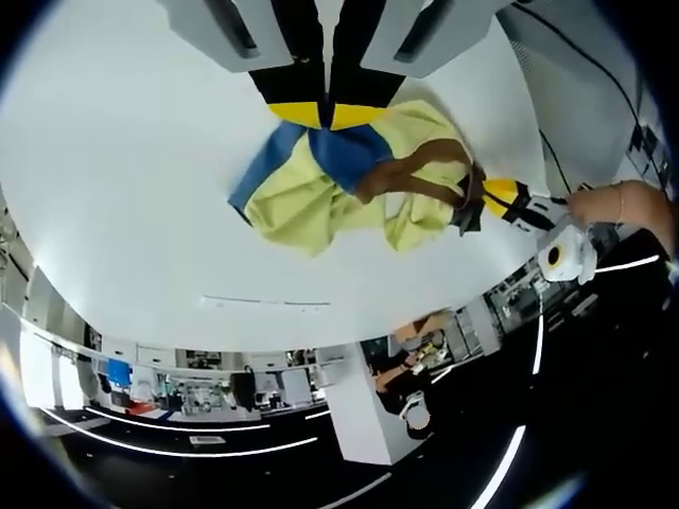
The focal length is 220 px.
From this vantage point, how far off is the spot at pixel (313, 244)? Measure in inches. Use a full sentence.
The distance from the camera to the spot at pixel (313, 244) comes out to 8 in.

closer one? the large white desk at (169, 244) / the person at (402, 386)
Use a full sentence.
Between the large white desk at (169, 244) and the person at (402, 386), the one more in the foreground is the large white desk.

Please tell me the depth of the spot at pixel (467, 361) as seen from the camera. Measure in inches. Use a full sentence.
The range from the camera to the spot at pixel (467, 361) is 180 in.

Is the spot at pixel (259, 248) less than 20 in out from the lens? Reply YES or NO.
YES.

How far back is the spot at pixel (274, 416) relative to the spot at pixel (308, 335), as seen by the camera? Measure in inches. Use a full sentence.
From the camera, the spot at pixel (274, 416) is more distant than the spot at pixel (308, 335) by 140 in.

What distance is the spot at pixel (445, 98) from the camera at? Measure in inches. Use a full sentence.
The spot at pixel (445, 98) sits 6 in from the camera.

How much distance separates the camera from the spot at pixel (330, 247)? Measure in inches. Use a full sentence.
The distance from the camera to the spot at pixel (330, 247) is 13 in.

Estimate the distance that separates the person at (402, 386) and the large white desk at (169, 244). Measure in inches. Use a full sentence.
Measured in 3D, the distance from the person at (402, 386) to the large white desk at (169, 244) is 66 in.

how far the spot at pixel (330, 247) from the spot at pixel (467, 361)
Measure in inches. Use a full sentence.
Between the spot at pixel (330, 247) and the spot at pixel (467, 361), the distance is 262 in.

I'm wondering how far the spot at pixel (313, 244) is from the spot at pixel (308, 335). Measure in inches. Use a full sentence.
The spot at pixel (308, 335) and the spot at pixel (313, 244) sit about 26 in from each other.

